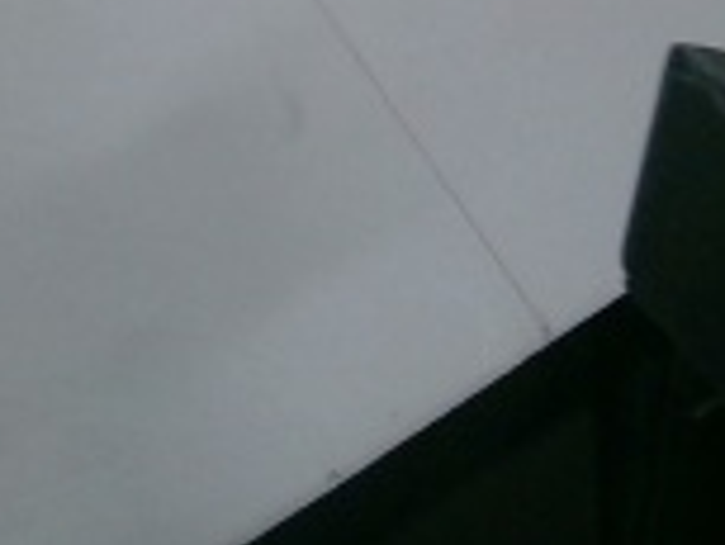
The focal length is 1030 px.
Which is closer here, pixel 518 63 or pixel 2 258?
pixel 2 258

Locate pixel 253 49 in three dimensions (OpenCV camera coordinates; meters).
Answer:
(-0.021, -0.043, 0.197)

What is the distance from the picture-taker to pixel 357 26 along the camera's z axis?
20.7 cm

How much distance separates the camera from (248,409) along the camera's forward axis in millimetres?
176

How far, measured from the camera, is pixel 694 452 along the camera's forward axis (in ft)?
0.690

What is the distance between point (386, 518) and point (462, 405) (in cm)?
2.5

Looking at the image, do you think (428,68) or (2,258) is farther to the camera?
(428,68)

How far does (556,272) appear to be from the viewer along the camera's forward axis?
207 mm

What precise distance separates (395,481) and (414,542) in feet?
0.035

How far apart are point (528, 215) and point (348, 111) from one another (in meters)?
0.040

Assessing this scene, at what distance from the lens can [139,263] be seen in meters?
0.176

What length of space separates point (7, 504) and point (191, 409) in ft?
0.111

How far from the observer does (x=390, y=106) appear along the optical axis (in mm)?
204

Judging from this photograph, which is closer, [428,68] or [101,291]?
[101,291]

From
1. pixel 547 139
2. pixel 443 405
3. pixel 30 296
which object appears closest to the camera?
pixel 30 296

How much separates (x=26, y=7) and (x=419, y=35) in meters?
0.079

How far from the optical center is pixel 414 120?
8.08 inches

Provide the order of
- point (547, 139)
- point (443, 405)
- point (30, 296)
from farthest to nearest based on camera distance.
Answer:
point (547, 139) > point (443, 405) > point (30, 296)

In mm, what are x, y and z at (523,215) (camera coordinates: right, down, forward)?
(30, -11, 208)

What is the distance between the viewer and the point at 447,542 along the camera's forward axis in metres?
0.187

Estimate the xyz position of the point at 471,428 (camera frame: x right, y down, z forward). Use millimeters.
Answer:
(18, 27, 193)

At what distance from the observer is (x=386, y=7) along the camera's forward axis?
211mm

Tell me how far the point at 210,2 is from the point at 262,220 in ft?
0.150
